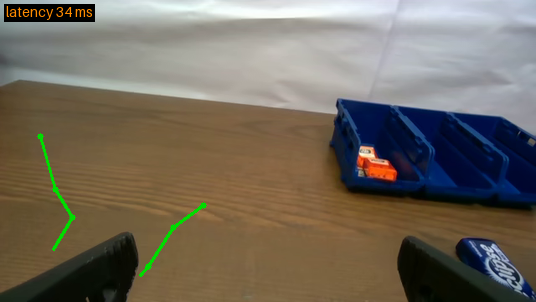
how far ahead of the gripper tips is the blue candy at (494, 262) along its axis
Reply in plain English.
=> 5.5 inches along the approach axis.
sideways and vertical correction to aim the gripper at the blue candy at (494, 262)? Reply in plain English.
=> Correction is 9.0 inches right and 5.9 inches down.
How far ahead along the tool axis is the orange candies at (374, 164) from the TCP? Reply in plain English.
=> Looks like 10.6 inches.
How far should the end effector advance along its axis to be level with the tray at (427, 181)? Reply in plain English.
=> 9.6 inches forward.
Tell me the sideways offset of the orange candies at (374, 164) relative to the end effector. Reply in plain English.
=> 5.5 inches right.
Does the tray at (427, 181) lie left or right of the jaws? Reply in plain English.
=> Right, judging by the image.
